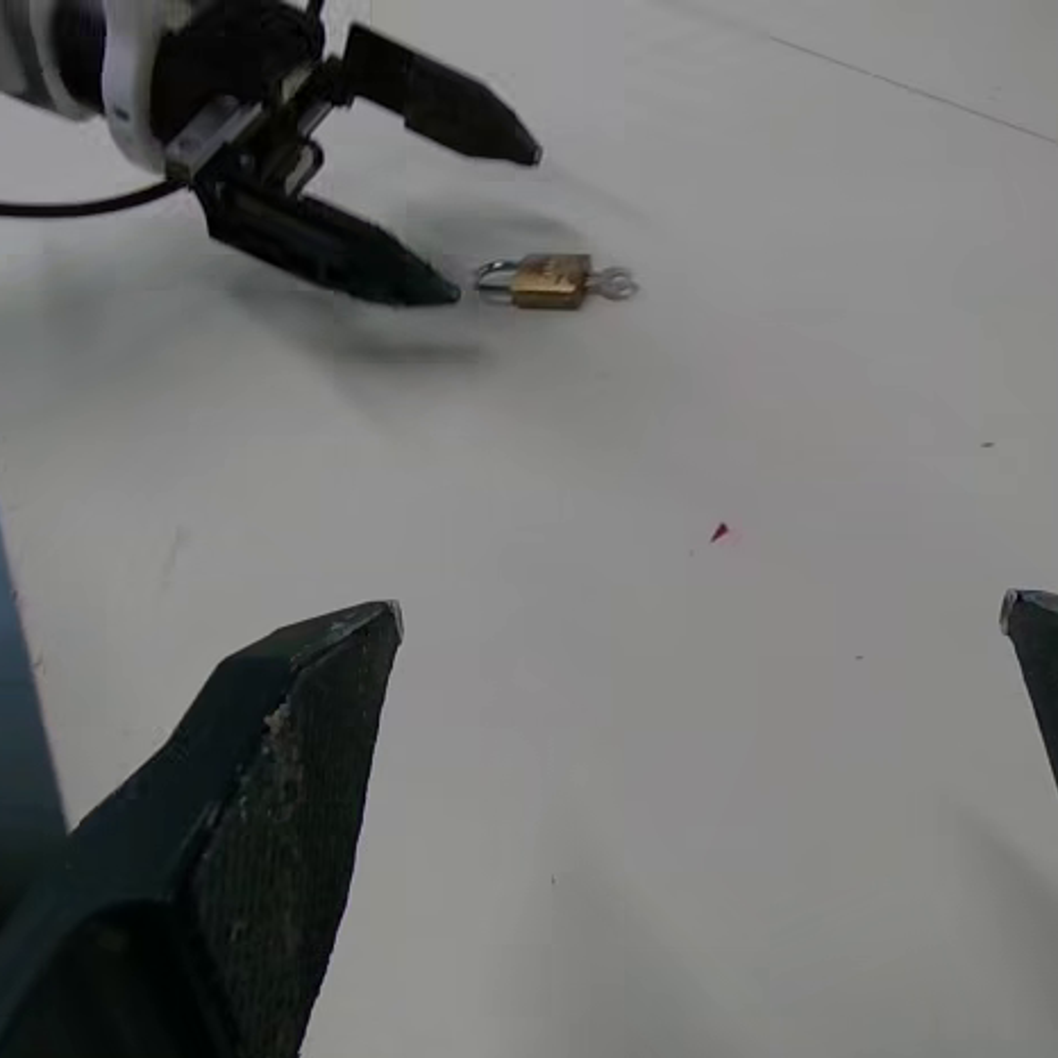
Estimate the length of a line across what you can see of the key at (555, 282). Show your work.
Actual size ≈ 5.4 cm
Edges: (475, 282), (634, 282)
Apparent size = 634 − 475 = 159 px
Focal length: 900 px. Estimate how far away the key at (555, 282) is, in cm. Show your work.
Distance = focal length × actual size ÷ apparent size = 900 × 5.4 ÷ 159 = 30.6 cm
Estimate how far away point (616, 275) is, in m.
0.301
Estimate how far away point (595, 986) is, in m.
0.146
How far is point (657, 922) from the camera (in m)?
0.155
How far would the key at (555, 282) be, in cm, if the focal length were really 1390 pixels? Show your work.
Distance = focal length × actual size ÷ apparent size = 1390 × 5.4 ÷ 159 = 47.2 cm
